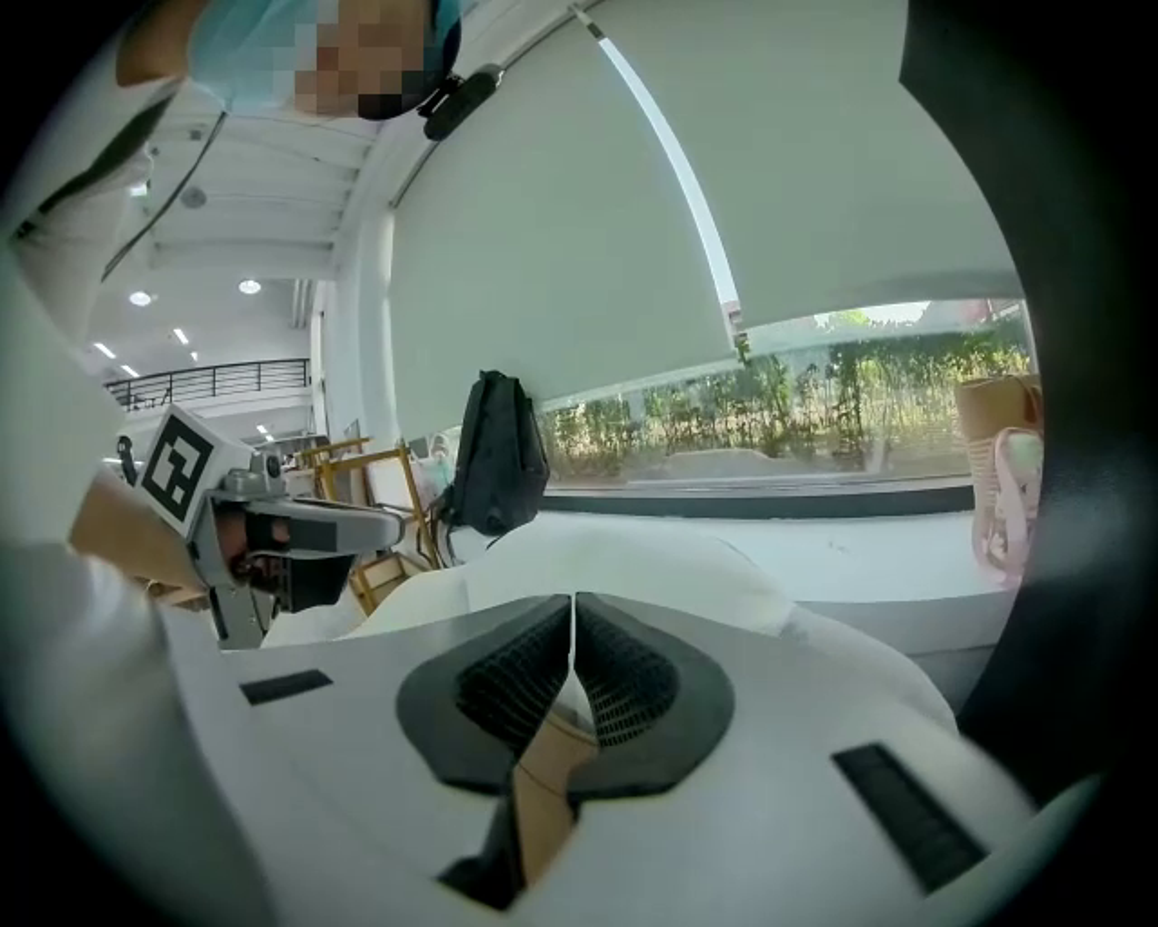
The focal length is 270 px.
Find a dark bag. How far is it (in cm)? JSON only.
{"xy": [500, 471], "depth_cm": 73.6}
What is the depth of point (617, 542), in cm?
34.8
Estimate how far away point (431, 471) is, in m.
1.06
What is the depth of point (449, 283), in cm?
99.4
